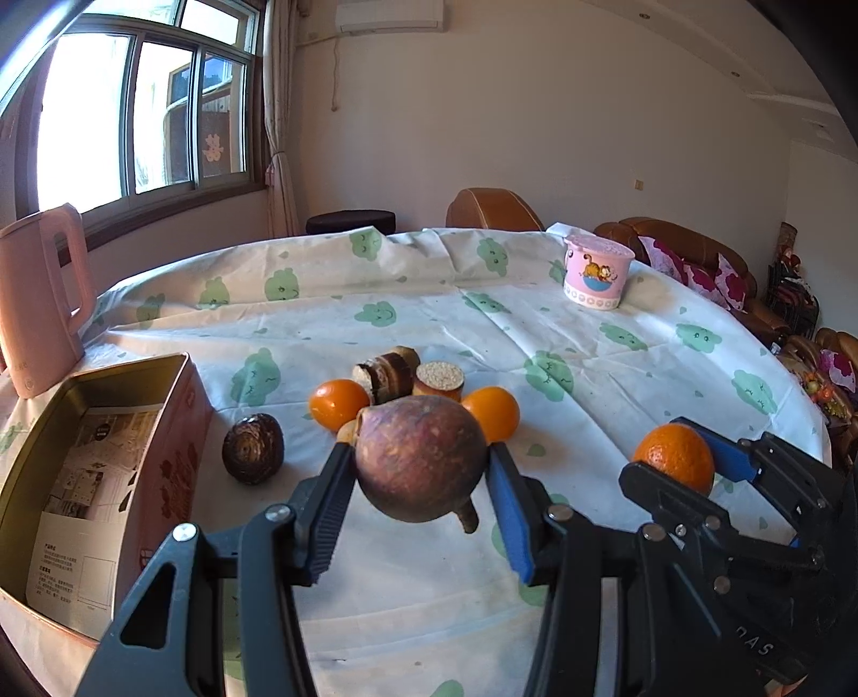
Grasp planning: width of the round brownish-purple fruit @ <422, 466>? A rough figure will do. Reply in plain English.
About 0.04m.
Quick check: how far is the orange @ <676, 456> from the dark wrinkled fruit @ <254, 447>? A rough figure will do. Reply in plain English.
Roughly 0.20m in a straight line.
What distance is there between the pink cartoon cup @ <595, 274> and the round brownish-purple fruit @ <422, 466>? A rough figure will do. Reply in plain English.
Approximately 0.38m.
